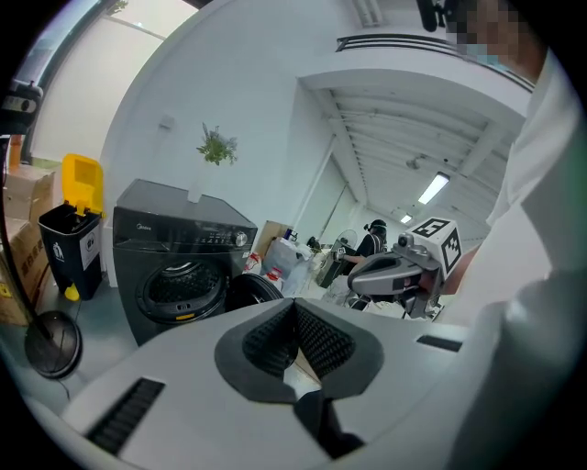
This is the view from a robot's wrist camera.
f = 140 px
Between point 382,183 and point 220,120, the greater distance from the camera belongs to point 382,183.
The z-distance from the camera to point 222,157 is 22 in.
Between point 409,163 and point 359,144, the one that comes first in depth is point 409,163.
Of the two, point 390,254 and point 359,332, the one nearest the camera is point 359,332.
The 3D distance between point 409,163 and point 220,120 comes to 85 in.
